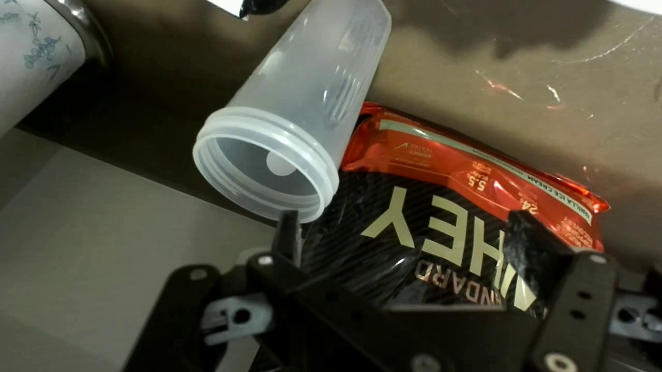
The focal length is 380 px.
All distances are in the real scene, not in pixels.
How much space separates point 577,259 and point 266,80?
18.8 centimetres

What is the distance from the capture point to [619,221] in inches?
16.68

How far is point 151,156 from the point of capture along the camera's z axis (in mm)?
527

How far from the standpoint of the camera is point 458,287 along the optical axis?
29.1cm

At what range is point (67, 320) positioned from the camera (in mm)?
414

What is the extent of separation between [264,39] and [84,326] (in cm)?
36.5

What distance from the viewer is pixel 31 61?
41.8 cm

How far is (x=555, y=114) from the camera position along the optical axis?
1.127 ft

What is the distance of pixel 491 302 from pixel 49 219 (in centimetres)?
50.9

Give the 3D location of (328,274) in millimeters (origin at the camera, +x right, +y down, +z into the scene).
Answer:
(-4, 65, 284)

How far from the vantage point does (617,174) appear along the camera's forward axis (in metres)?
0.372

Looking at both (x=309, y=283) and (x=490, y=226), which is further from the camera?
(x=490, y=226)

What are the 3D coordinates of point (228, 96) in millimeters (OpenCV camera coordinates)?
(-136, -117, 492)

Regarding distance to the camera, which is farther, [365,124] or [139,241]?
[139,241]

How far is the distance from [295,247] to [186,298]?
41 millimetres

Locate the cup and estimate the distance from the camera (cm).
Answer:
(311,78), 24.0 cm

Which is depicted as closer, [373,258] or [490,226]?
[373,258]

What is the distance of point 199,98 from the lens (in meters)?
0.515
